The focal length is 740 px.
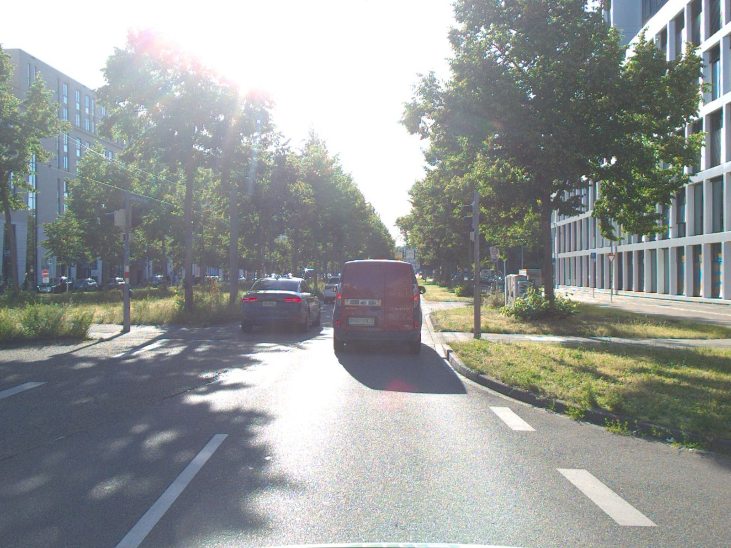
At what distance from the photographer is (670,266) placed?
154 feet

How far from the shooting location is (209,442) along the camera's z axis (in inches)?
266

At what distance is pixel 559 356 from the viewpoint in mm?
13025

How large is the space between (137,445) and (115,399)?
97.2 inches

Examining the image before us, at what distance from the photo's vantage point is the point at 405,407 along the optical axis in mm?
8671

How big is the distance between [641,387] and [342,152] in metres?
43.8

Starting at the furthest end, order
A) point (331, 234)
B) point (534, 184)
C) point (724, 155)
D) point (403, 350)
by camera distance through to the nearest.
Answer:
point (331, 234) > point (724, 155) > point (534, 184) > point (403, 350)

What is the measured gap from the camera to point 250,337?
17.7 m

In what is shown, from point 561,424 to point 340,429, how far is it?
96.5 inches

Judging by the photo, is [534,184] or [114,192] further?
[114,192]

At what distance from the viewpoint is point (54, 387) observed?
9670mm

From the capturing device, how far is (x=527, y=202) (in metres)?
24.6

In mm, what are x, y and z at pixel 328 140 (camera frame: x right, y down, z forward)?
(-2604, -9085, 52480)

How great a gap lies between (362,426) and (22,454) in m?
3.12

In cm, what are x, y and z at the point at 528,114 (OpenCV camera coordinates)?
(440, -412, 1995)

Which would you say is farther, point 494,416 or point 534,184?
point 534,184

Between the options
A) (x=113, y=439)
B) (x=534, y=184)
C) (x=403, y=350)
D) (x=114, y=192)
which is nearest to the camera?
(x=113, y=439)

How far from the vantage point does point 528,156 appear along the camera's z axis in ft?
71.0

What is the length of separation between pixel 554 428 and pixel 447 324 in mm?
12980

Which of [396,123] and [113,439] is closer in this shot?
[113,439]

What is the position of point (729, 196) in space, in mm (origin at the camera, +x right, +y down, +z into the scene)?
(19024, -3885, 38532)

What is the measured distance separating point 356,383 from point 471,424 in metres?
3.08

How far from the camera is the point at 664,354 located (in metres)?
14.0
